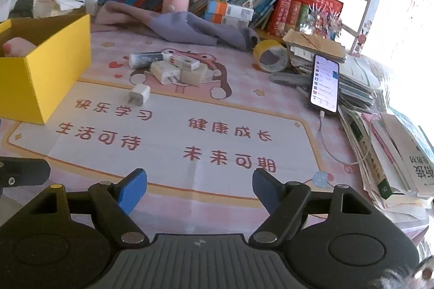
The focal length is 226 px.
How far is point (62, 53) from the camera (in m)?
0.317
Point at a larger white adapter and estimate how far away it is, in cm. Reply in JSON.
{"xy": [165, 72], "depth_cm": 41.9}
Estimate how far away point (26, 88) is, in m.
0.247
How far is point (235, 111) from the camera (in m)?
0.403
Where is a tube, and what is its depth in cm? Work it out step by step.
Position in the image: (145, 59)
Opposite edges: (128, 62), (163, 59)
Apparent size = sqrt((163 - 128)**2 + (62 - 59)**2) = 35 px
True size ~ 7.3 cm
Depth = focal length * true size / apparent size = 226 * 7.3 / 35 = 47.1 cm
